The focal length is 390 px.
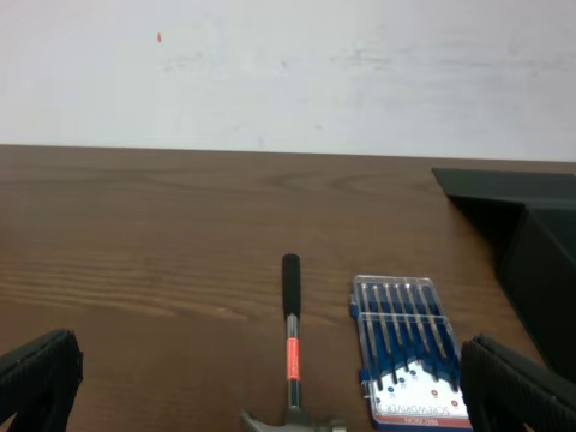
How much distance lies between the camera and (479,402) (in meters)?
0.089

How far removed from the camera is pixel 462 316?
0.333 metres

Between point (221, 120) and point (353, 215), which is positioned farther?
point (221, 120)

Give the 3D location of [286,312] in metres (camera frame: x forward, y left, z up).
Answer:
(0.330, 0.002, -0.081)

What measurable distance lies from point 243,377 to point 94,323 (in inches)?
5.36

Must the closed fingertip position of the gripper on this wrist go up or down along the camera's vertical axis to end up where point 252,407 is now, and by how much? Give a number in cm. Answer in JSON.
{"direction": "down", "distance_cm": 9.4}

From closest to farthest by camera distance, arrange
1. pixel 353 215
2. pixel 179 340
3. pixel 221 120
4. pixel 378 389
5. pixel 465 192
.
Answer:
1. pixel 378 389
2. pixel 179 340
3. pixel 353 215
4. pixel 465 192
5. pixel 221 120

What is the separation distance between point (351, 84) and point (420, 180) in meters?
0.166

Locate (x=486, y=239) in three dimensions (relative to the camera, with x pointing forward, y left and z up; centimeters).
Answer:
(43.1, -21.6, -2.5)

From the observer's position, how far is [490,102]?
21.97 inches

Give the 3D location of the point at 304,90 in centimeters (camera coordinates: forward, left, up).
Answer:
(56.0, -2.3, 18.0)

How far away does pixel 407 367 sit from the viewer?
281 mm

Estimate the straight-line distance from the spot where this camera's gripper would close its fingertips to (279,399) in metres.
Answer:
0.192

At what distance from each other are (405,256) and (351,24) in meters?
0.314

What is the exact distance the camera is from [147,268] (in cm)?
37.6

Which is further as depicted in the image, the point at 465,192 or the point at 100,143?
the point at 100,143

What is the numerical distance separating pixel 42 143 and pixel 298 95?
1.399 ft

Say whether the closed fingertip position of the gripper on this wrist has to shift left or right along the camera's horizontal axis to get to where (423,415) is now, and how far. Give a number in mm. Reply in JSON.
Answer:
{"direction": "right", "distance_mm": 92}

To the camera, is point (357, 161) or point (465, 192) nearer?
point (465, 192)

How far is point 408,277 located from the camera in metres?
0.354

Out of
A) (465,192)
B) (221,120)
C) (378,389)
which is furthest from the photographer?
(221,120)

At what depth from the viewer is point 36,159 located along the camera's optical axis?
0.587m

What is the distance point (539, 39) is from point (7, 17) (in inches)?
28.35

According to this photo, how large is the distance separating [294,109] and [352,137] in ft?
0.317

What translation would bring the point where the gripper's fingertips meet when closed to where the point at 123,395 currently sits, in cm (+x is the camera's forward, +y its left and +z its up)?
(16.7, 10.9, -9.0)

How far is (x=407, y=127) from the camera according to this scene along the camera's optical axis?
0.582m

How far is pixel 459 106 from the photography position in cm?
56.2
